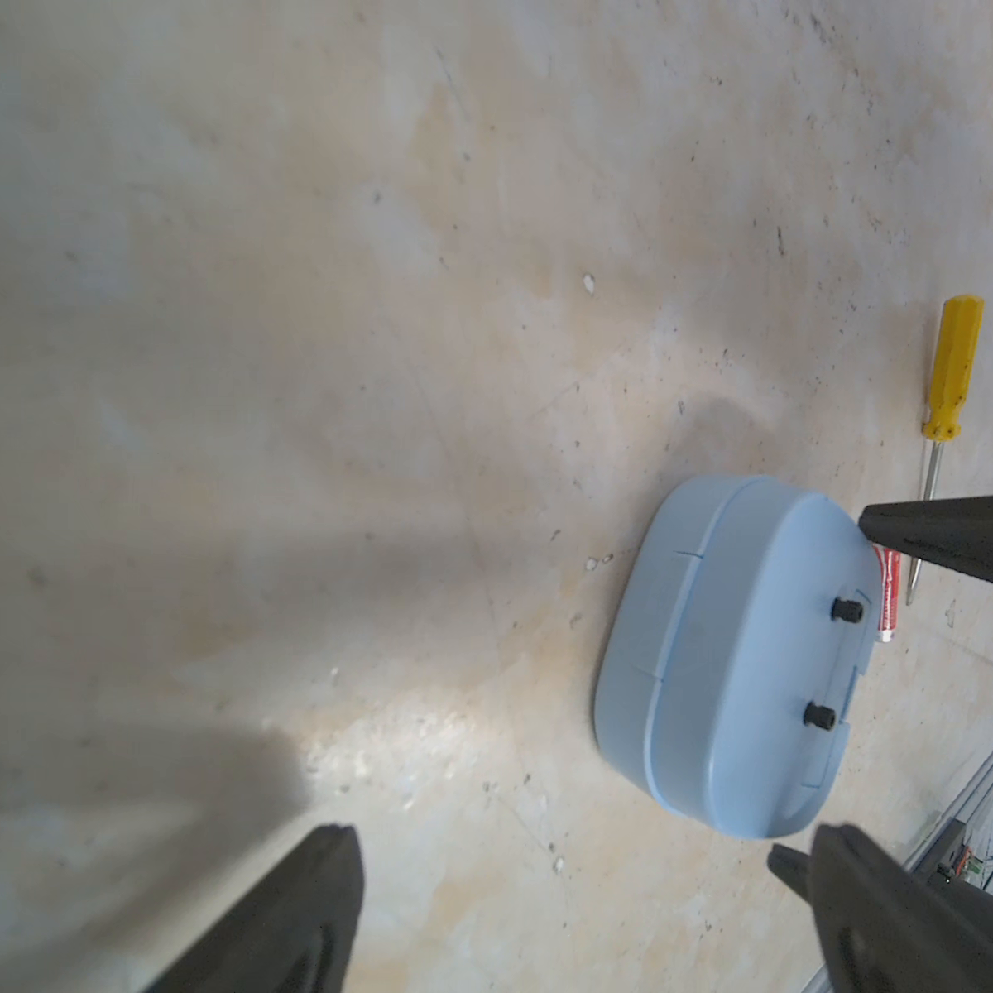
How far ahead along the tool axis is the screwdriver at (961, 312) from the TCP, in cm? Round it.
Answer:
23 cm more.
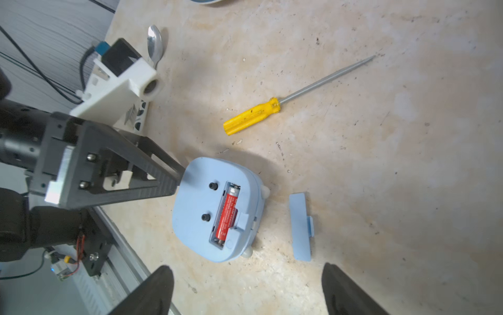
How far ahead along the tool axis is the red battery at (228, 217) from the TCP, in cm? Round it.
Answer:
6 cm more.
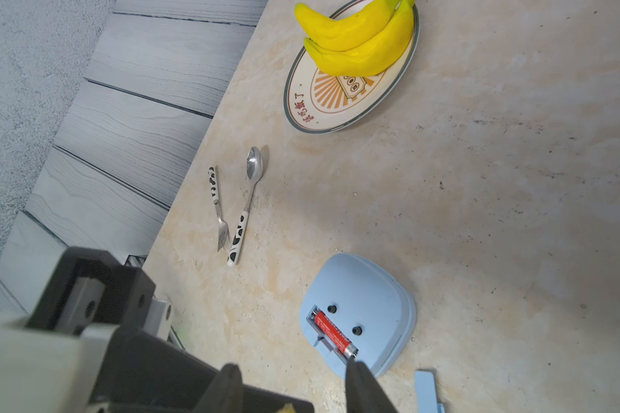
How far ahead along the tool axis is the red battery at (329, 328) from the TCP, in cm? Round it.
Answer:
12 cm more.
